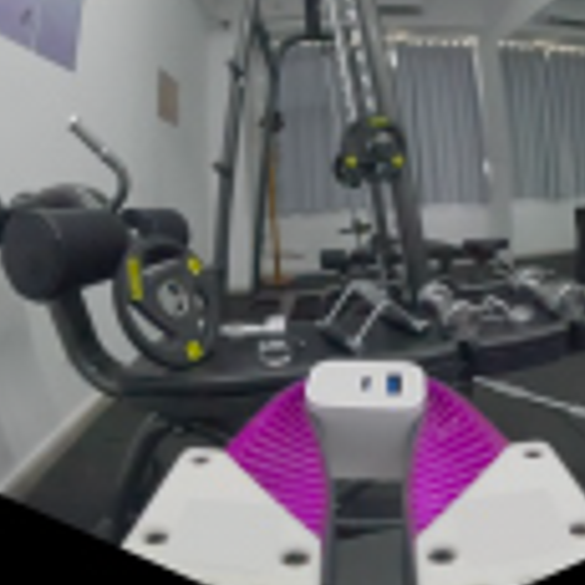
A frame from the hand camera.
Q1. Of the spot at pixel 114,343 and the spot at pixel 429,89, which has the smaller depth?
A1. Going with the spot at pixel 114,343.

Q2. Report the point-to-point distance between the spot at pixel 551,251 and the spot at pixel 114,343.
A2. 14.8 ft

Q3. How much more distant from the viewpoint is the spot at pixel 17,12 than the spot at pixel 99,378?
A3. Something like 0.5 ft.

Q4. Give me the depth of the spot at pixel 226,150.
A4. That's 6.8 ft.

